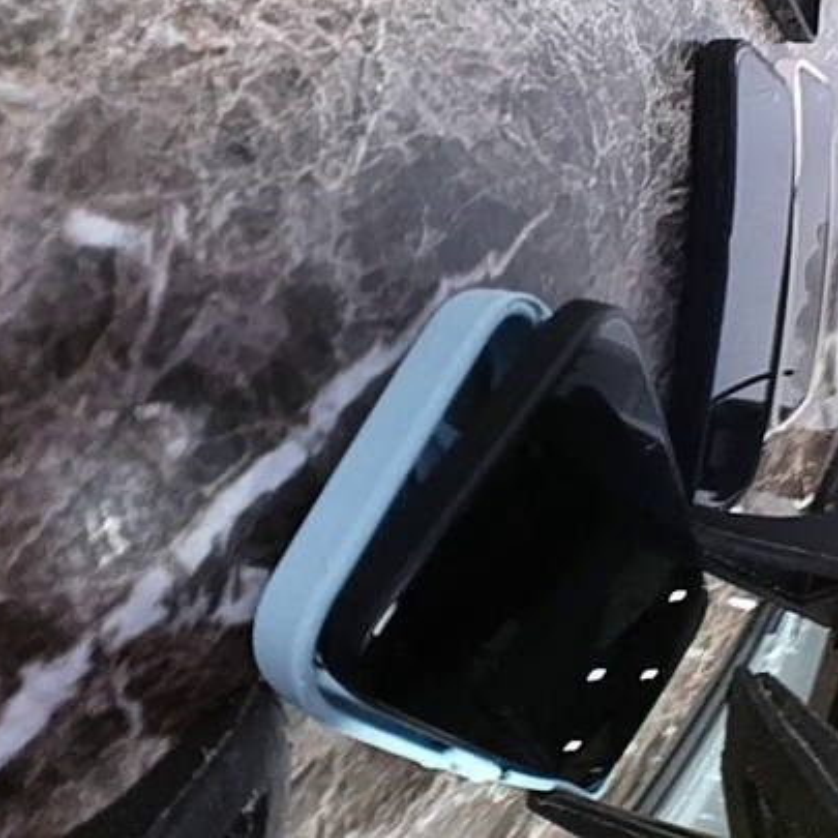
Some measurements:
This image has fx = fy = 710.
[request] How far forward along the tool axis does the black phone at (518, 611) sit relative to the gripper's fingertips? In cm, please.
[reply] 2.7
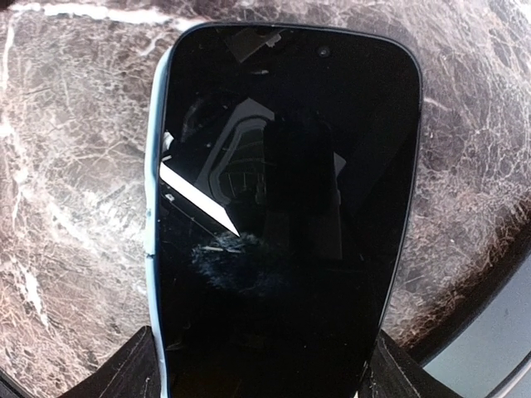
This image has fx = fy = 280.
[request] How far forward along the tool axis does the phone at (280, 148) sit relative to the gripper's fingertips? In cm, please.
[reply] 1.8
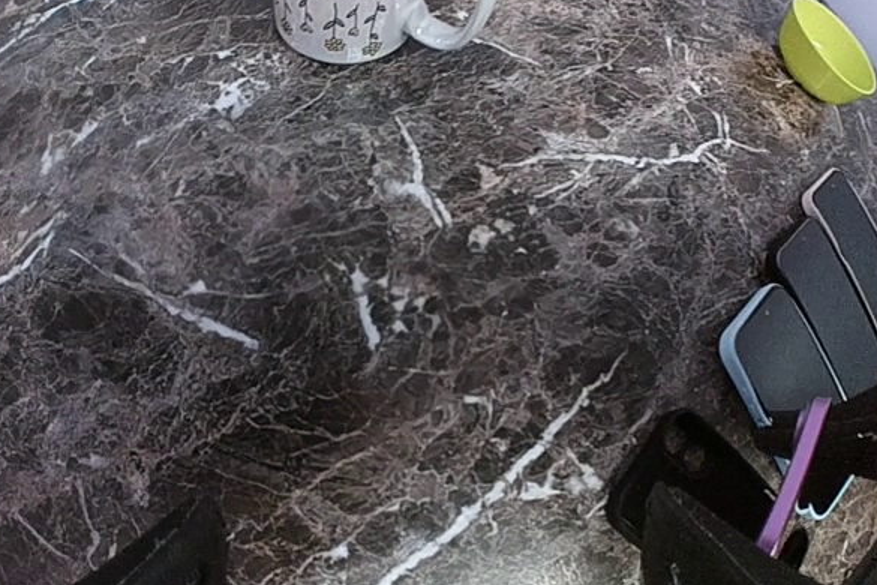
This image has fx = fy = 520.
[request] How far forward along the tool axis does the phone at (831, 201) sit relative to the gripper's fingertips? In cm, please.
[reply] 24.2
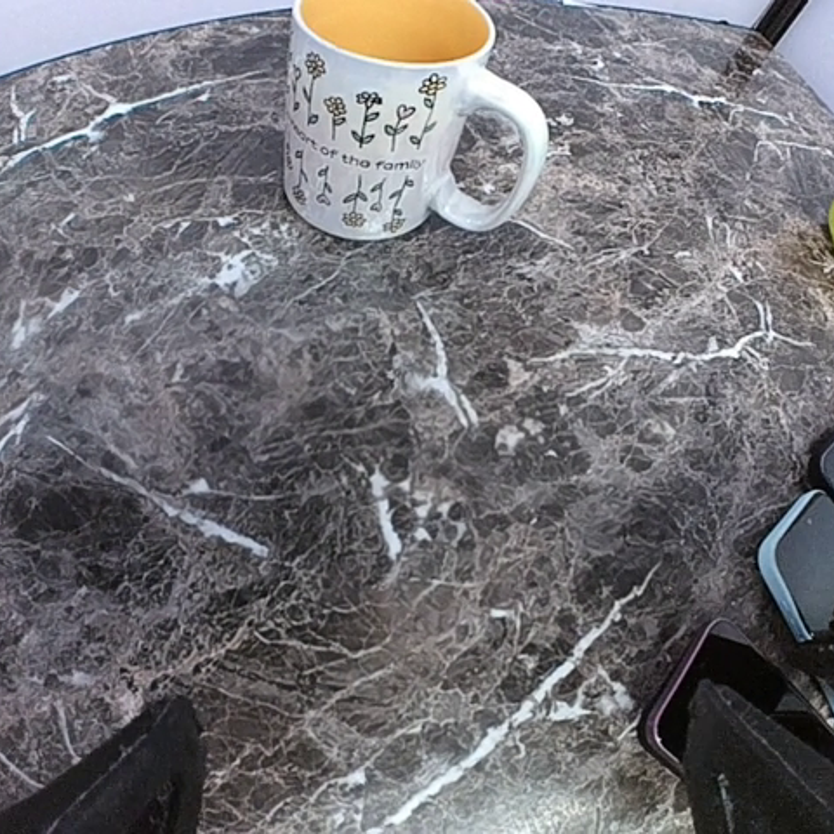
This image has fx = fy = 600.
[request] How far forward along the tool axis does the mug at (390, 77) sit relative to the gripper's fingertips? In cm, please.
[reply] 17.6
